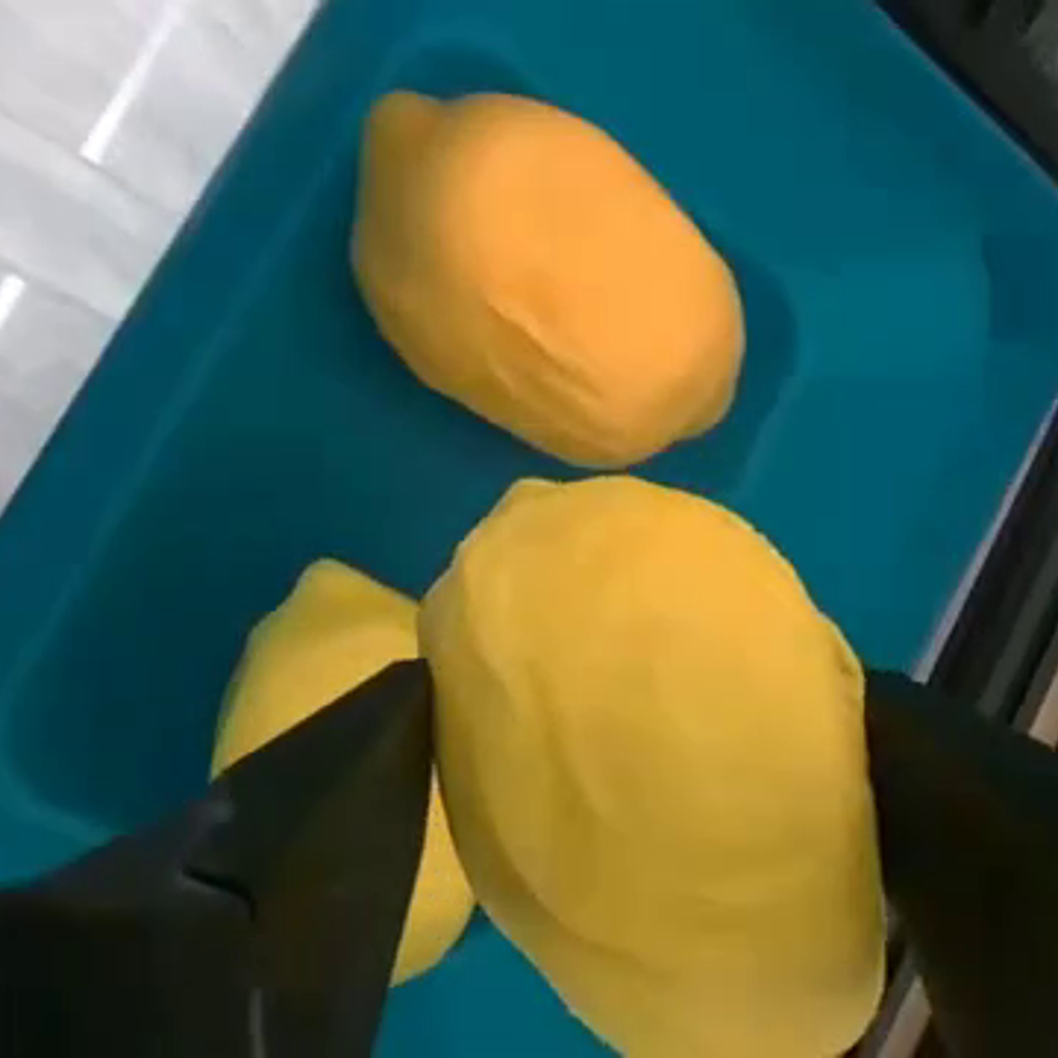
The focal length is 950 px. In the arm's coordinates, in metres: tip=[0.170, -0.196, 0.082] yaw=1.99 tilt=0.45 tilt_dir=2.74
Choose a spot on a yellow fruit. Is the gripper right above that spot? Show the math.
Yellow fruit: at (645, 747)
Going straight down, the gripper lands at: (653, 698)
Gap right in the image ≈ -0.010 m
Gap up in the image ≈ 0.000 m
Image right, in the arm's axes = (cos(yaw), sin(yaw)) = (cos(1.99), sin(1.99)) = (-0.407, 0.913)
Image up, in the arm's axes = (-sin(yaw), cos(yaw)) = (-0.913, -0.407)
Move = gap right × image right + gap up × image up = -0.010 × (-0.407, 0.913) + 0.000 × (-0.913, -0.407) = (0.004, -0.009) m
New position = tip + move = (0.170, -0.196) + (0.004, -0.009) = (0.174, -0.205) m
Distance to move = √(0.004² + (-0.009)²) = 0.010 m
Lined up (within 0.02 m)? 0.010 < 0.02, so yes
